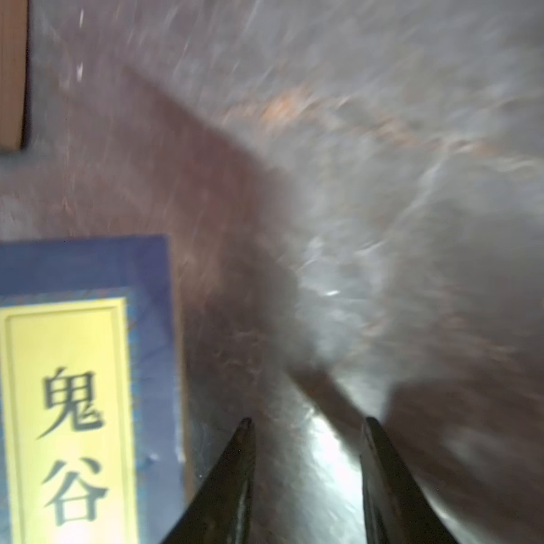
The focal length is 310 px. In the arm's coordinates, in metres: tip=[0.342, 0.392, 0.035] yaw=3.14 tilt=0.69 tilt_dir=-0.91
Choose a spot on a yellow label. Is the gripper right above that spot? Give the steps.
Yellow label: pixel (61, 342)
Spot straight below the gripper: (323, 421)
Gap right in the picture ≈ -0.051 m
Gap up in the picture ≈ 0.030 m
Picture right, in the arm's axes = (cos(yaw), sin(yaw)) = (cos(3.14), sin(3.14)) = (-1.000, 0.002)
Picture up, in the arm's axes = (-sin(yaw), cos(yaw)) = (-0.002, -1.000)
Move = gap right × picture right + gap up × picture up = -0.051 × (-1.000, 0.002) + 0.030 × (-0.002, -1.000) = (0.051, -0.030) m
Goal = tip + move = (0.342, 0.392) + (0.051, -0.030) = (0.393, 0.362) m
Distance to move = √(0.051² + (-0.030)²) = 0.059 m
Lined up (within 0.02 m)? 0.059 ≥ 0.02, so no
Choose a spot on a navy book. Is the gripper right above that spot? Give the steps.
Navy book: pixel (28, 401)
Spot straight below the gripper: (323, 421)
Gap right in the picture ≈ -0.056 m
Gap up in the picture ≈ 0.016 m
Picture right, in the arm's axes = (cos(yaw), sin(yaw)) = (cos(3.14), sin(3.14)) = (-1.000, 0.002)
Picture up, in the arm's axes = (-sin(yaw), cos(yaw)) = (-0.002, -1.000)
Move = gap right × picture right + gap up × picture up = -0.056 × (-1.000, 0.002) + 0.016 × (-0.002, -1.000) = (0.056, -0.016) m
Goal = tip + move = (0.342, 0.392) + (0.056, -0.016) = (0.398, 0.376) m
Distance to move = √(0.056² + (-0.016)²) = 0.058 m
Lined up (within 0.02 m)? 0.058 ≥ 0.02, so no
